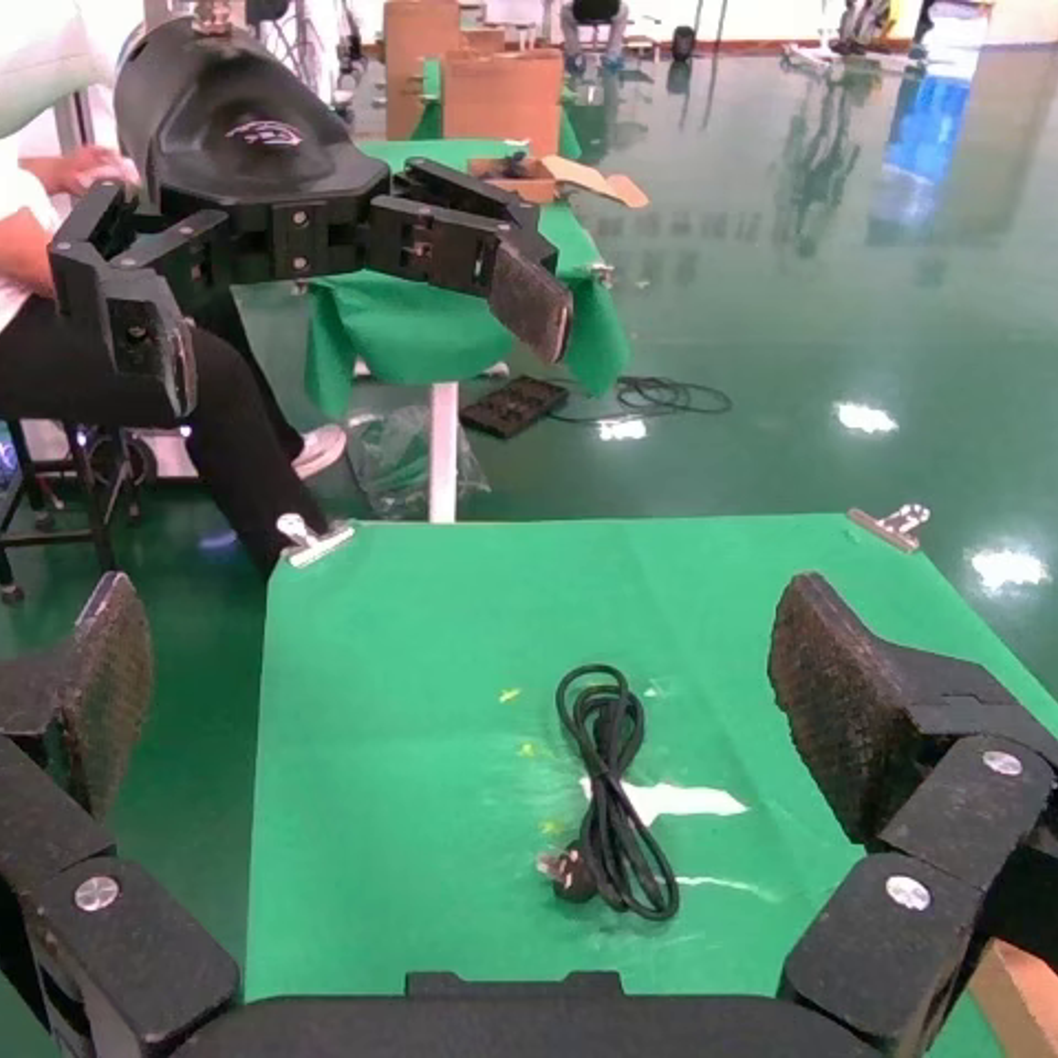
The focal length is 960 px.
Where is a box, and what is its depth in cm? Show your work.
Location: (501, 89)
Edge pixels: (444, 102), (560, 102)
Size in pixels = 560 - 444 = 116 px
Physical size: about 38.6 cm
Distance = focal length * physical size / size in pixels = 960 * 38.6 / 116 = 319.4 cm
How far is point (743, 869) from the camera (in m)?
0.59
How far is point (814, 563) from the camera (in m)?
0.87
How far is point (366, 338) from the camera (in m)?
1.55
